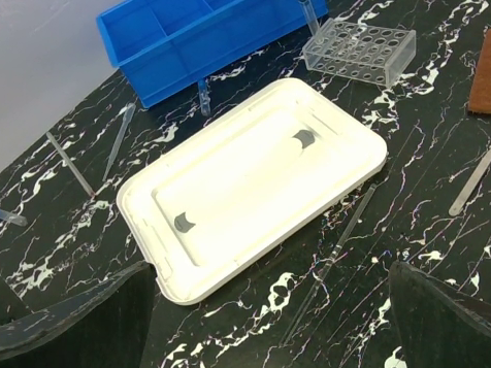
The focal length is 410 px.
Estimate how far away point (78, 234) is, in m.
0.527
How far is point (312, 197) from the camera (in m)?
0.452
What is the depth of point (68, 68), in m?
0.706
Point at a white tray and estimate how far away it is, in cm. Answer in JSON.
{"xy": [244, 182], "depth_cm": 49.3}
